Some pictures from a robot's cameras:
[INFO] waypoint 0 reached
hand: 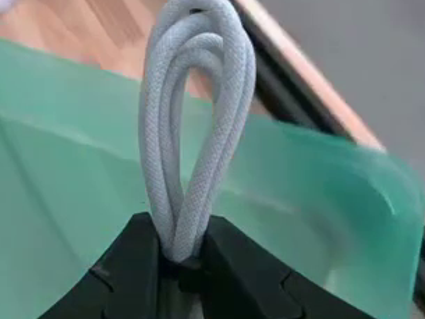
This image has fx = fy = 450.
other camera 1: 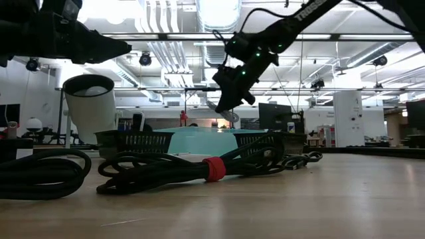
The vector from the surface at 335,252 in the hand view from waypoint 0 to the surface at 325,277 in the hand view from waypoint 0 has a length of 1.4 centimetres.
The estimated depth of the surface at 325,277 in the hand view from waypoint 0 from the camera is 23.3 centimetres.
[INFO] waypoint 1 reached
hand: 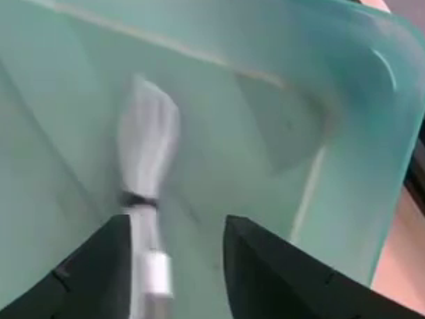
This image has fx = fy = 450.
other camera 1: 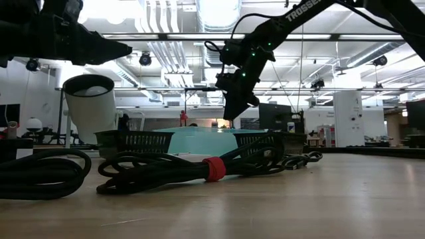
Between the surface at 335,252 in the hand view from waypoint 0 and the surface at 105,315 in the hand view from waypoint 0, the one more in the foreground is the surface at 105,315 in the hand view from waypoint 0.
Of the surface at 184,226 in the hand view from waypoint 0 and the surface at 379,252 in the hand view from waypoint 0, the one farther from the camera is the surface at 379,252 in the hand view from waypoint 0.
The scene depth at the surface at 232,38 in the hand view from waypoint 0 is 9.6 centimetres.
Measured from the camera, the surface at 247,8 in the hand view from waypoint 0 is 28.1 centimetres away.
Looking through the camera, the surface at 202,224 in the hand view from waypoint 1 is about 20.8 centimetres away.
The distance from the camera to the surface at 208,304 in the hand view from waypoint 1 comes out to 20.3 centimetres.
